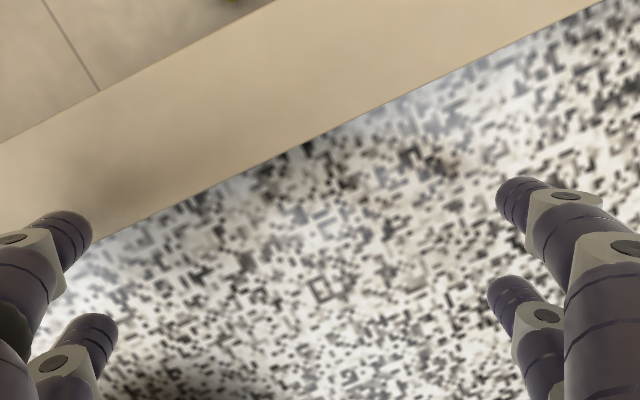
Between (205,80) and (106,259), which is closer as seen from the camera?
(205,80)

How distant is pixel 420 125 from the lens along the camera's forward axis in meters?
0.230

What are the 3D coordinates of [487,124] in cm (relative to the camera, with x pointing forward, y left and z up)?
(23.2, -10.6, 4.8)

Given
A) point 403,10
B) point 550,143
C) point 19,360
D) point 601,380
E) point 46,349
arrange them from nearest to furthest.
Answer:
point 601,380
point 19,360
point 403,10
point 550,143
point 46,349

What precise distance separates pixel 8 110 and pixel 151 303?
1263 millimetres

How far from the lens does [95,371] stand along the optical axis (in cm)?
17.4

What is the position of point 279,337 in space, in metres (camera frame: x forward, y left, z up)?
(0.271, 0.030, -0.102)

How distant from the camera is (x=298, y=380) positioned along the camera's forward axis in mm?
283

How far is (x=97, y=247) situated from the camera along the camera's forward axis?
245mm

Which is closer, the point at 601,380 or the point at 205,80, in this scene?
the point at 601,380

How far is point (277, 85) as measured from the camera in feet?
0.629

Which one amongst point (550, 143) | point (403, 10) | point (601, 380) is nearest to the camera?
point (601, 380)

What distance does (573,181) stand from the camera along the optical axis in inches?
9.65

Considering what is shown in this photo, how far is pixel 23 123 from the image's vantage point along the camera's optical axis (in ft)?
3.756

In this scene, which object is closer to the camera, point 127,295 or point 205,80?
point 205,80

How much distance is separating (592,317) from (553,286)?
8.59 inches

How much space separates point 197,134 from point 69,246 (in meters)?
0.080

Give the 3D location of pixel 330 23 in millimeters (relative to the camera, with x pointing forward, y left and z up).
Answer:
(184, -5, 89)

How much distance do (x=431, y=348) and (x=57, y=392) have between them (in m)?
0.234

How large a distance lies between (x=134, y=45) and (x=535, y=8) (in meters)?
1.182

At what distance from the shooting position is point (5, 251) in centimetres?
13.0

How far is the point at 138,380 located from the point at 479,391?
0.871 feet

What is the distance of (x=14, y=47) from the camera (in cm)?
108.3
